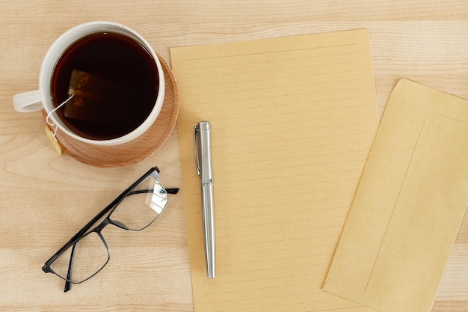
### How wide does the white ceramic cup seen at [48, 70] measure? Answer in mm. A rough figure will do. Digits only.
94

### For this image, determine the depth of the silver pen seen at [206, 191]. Answer in mm. A rough figure will do. Digits only.
559

### Give your best guess for how wide the pen barrel seen at [208, 228] is. Answer in mm. A rough figure will do. Digits only.
9

### How far back from the lens is the white ceramic cup seen at [48, 70]? Answer in mm. A rough figure will do. Digits only.
507

### how long is the thing, the pen barrel seen at [208, 228]
Answer in mm. A rough figure will do. Digits only.
82

